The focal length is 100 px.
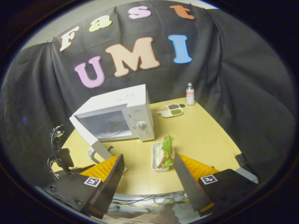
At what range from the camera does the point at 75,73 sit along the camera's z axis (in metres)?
0.68

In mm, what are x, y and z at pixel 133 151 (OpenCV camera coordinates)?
(-79, 232, 479)

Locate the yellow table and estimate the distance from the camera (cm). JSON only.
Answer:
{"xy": [197, 140], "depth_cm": 45.5}

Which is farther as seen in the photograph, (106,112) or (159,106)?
(159,106)

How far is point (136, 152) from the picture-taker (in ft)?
1.54

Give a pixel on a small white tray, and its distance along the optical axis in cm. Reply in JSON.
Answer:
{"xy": [154, 158], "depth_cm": 40.3}

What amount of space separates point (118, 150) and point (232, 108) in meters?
1.05

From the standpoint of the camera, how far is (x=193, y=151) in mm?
402

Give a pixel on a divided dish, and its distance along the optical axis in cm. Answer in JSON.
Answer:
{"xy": [170, 110], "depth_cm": 72.3}

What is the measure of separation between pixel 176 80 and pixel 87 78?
770 millimetres

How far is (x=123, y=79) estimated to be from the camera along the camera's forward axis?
0.75 m

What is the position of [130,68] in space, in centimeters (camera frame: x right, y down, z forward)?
(-14.6, -37.4, 69.3)

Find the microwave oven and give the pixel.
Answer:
(122,117)

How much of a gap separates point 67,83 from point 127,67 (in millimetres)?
663

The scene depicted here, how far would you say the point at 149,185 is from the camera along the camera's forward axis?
296mm

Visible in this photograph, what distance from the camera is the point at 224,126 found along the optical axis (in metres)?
0.92

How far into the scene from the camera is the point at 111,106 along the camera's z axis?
0.43 metres

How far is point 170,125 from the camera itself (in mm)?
604

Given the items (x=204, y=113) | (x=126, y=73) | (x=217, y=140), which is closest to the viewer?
(x=217, y=140)

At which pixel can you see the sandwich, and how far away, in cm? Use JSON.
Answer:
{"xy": [166, 149], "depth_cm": 32.2}

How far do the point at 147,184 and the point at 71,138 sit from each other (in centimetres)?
78.8

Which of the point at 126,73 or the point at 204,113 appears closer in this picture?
the point at 204,113

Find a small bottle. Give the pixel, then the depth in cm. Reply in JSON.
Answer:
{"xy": [189, 94], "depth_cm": 68.3}
